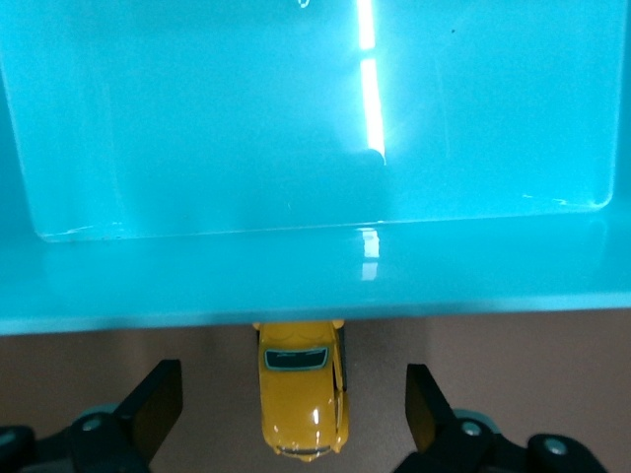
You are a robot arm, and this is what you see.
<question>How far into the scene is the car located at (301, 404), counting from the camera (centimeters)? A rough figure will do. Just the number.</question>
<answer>18</answer>
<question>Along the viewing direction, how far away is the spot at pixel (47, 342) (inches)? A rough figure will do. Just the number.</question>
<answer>8</answer>
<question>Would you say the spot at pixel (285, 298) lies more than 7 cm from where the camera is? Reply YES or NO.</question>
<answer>YES</answer>
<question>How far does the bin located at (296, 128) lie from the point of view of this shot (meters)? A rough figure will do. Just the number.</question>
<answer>0.19</answer>
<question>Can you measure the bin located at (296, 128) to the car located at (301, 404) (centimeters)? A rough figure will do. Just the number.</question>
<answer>13</answer>
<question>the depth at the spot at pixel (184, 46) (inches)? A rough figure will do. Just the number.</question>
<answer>7</answer>
